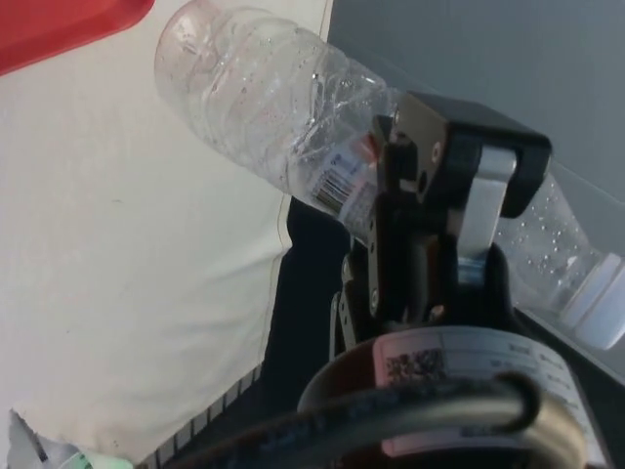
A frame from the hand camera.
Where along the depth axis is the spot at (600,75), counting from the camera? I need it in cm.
101.2 centimetres.
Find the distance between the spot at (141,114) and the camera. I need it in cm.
51.2 centimetres.
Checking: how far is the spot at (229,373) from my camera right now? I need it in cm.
107.2 centimetres.
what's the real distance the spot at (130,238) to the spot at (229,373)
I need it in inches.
20.7 inches.
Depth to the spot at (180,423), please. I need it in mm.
1025 millimetres.
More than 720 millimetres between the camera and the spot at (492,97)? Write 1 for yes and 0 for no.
1
